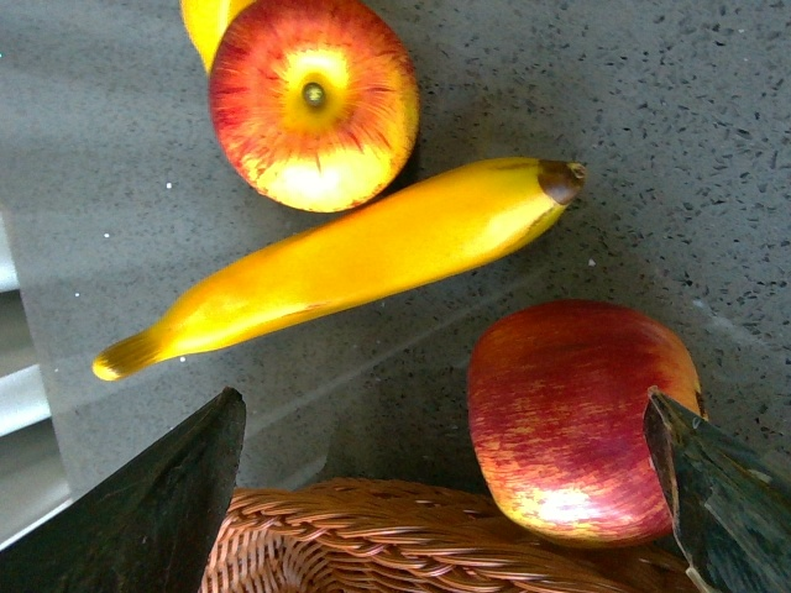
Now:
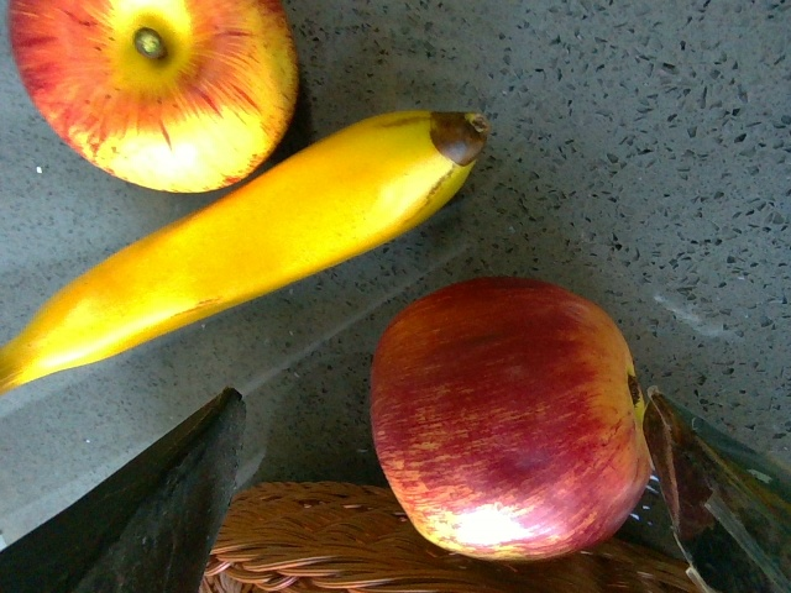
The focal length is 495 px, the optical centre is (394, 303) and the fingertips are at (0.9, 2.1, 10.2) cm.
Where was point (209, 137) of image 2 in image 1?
[350, 168]
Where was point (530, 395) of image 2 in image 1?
[614, 394]
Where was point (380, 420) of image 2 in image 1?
[479, 408]
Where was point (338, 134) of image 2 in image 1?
[454, 172]
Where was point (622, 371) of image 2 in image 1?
[691, 385]
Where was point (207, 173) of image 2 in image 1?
[341, 197]
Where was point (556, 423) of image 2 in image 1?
[635, 418]
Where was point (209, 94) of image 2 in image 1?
[356, 135]
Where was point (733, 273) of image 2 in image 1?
out of view
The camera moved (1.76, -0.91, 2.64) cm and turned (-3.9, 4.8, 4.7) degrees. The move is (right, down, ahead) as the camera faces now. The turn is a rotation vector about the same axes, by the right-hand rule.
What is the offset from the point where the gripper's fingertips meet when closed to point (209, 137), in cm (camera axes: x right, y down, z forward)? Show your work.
Match in image 1: (350, 168)
Lens distortion: small
With the camera's turn undone = (350, 168) rotated by (3.9, -4.8, -4.7) degrees = (294, 135)
Parallax in x = 294 - 209 = 85 px
Pixels from centre = 294 - 394 = -100 px
Depth = (focal length * move right - pixels from centre * move ahead) / parallax = (495 * 1.76 - (-100) * 2.64) / 85 = (871.2 - (-264)) / 85 = 1135.2 / 85 = 13.4 cm
Right of the camera = (x - centre x) * depth / focal length = (209 - 394) * 13.4 / 495 = -5.0 cm
Down from the camera = (y - centre y) * depth / focal length = (137 - 303) * 13.4 / 495 = -4.5 cm
From the fingertips = (right, down, depth) - fingertips = (-5.0, -4.5, 13.4) - (0.9, 2.1, 10.2) = (-5.9, -6.6, 3.2) cm
Between the fingers? no
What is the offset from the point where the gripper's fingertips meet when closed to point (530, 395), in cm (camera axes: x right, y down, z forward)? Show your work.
Match in image 1: (614, 394)
Lens distortion: small
With the camera's turn undone = (614, 394) rotated by (3.9, -4.8, -4.7) degrees = (569, 341)
Parallax in y = 341 - 395 = -54 px
Pixels from centre = 341 - 303 = 38 px
Depth = (focal length * move down - pixels from centre * move ahead) / parallax = (495 * (-0.91) - 38 * 2.64) / (-54) = (-450.45 - 100.32) / (-54) = -550.77 / (-54) = 10.2 cm
Right of the camera = (x - centre x) * depth / focal length = (530 - 394) * 10.2 / 495 = 2.8 cm
Down from the camera = (y - centre y) * depth / focal length = (395 - 303) * 10.2 / 495 = 1.9 cm
From the fingertips = (right, down, depth) - fingertips = (2.8, 1.9, 10.2) - (0.9, 2.1, 10.2) = (1.9, -0.2, 0.0) cm
Between the fingers? yes
